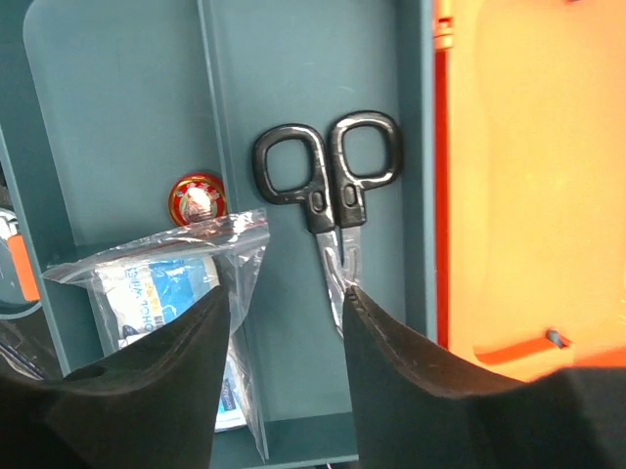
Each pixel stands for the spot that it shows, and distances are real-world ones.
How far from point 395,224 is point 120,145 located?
0.122 metres

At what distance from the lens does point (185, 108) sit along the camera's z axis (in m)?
0.170

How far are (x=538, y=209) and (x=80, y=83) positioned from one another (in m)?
0.214

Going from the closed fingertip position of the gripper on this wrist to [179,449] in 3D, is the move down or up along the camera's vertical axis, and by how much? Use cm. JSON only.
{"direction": "down", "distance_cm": 2.1}

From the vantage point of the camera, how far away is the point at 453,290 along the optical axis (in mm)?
190

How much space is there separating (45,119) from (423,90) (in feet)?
0.484

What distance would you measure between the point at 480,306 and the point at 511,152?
0.076 metres

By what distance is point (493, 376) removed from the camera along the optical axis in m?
0.076

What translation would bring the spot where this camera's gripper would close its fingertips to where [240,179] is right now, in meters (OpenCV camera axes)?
(-0.021, -0.044, 0.029)

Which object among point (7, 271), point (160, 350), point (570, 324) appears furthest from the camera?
point (570, 324)

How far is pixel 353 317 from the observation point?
0.120 meters

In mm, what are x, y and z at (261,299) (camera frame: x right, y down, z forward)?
(-24, 30, 194)

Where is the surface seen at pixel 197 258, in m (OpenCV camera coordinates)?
(-0.050, 0.010, 0.179)

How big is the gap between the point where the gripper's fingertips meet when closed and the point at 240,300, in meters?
0.029

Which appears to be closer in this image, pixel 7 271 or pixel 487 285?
pixel 7 271

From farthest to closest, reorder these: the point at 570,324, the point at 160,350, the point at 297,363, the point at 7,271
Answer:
1. the point at 570,324
2. the point at 297,363
3. the point at 7,271
4. the point at 160,350

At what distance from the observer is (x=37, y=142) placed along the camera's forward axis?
6.23 inches

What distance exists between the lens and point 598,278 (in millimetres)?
236

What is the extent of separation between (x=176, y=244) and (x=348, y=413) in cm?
12.4

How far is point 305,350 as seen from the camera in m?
0.204

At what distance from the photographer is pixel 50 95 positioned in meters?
0.162

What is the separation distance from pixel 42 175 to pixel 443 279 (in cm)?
17.0

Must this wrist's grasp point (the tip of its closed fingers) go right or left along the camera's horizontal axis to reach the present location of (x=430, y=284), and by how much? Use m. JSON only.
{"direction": "right", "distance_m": 0.058}

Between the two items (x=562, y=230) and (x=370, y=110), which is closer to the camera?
(x=370, y=110)

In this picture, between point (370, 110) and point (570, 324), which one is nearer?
point (370, 110)

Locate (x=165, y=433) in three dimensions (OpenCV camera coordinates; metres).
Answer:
(-0.026, 0.035, 0.072)

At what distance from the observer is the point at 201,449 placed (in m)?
0.100
